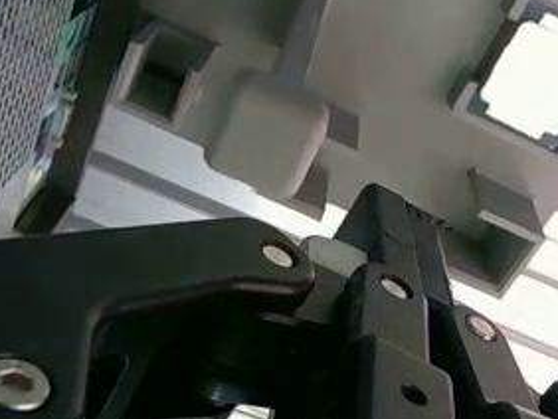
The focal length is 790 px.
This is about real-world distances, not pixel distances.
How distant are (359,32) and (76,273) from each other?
27.6cm

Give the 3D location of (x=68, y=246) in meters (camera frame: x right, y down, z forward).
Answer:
(-0.025, 0.005, 0.095)

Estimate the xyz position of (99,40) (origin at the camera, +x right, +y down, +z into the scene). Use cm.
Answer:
(-7.6, -7.2, 35.0)

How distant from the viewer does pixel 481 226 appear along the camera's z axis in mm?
385

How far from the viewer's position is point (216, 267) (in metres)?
0.10

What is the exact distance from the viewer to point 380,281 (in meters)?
0.12

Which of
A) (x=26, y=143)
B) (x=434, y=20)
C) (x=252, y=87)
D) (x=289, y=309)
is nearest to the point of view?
(x=289, y=309)

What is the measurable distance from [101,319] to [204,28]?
0.926 feet

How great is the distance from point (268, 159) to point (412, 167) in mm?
161

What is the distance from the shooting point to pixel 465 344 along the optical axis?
4.53 inches

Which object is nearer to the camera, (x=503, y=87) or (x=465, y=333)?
(x=465, y=333)

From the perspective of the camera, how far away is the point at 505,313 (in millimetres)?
413

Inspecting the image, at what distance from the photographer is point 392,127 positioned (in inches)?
14.38

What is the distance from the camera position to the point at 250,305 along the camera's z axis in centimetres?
10.6

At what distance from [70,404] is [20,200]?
0.956 feet

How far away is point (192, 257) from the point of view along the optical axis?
10.4 centimetres

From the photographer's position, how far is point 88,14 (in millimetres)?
333

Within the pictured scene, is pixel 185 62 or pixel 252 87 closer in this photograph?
pixel 252 87

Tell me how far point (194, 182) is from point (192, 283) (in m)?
0.30

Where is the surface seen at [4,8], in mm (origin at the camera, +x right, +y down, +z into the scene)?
(-77, -56, 231)

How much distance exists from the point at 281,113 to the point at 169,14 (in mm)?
152

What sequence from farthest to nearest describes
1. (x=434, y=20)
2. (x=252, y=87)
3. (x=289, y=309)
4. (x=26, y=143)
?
(x=434, y=20), (x=26, y=143), (x=252, y=87), (x=289, y=309)

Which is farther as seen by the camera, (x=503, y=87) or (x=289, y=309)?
(x=503, y=87)
